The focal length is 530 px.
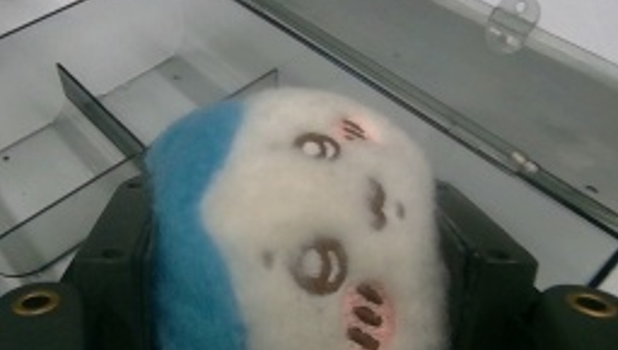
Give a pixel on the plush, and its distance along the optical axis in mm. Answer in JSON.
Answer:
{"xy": [298, 271], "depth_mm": 76}

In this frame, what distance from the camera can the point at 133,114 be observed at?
0.688ft

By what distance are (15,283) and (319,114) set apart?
12.1cm

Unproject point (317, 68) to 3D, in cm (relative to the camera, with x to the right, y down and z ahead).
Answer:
(0.2, -3.6, 18.0)

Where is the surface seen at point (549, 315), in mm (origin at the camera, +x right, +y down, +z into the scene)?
(31, 18, 72)

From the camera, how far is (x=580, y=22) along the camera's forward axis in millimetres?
270

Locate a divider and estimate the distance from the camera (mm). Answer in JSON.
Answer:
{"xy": [92, 100], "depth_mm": 180}

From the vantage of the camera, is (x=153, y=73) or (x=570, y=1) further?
(x=570, y=1)

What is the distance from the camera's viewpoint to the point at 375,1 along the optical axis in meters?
0.272

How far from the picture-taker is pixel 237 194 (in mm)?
80

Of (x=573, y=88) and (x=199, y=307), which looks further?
(x=573, y=88)

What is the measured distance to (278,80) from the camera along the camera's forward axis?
19.9cm

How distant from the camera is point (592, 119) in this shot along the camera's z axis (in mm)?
227

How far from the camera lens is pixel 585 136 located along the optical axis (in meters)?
0.221

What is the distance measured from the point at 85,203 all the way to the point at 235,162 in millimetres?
96

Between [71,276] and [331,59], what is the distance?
12.1 cm

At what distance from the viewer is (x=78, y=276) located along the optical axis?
0.070m
